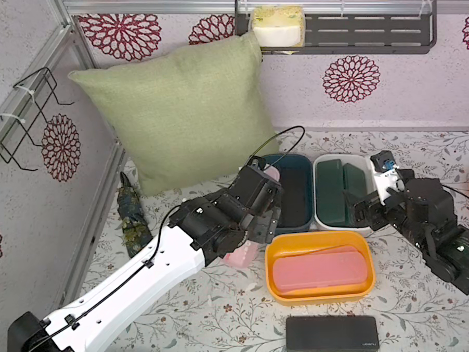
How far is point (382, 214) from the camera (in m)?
0.695
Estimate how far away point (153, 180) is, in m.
1.048
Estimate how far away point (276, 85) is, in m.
1.163
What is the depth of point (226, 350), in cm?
82.3
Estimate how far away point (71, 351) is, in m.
0.399
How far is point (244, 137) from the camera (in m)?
0.992
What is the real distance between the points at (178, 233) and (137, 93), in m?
0.474
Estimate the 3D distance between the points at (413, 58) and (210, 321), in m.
0.880
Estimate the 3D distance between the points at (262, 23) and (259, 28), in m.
0.016
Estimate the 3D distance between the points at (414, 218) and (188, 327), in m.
0.563
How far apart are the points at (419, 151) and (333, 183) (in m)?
0.340
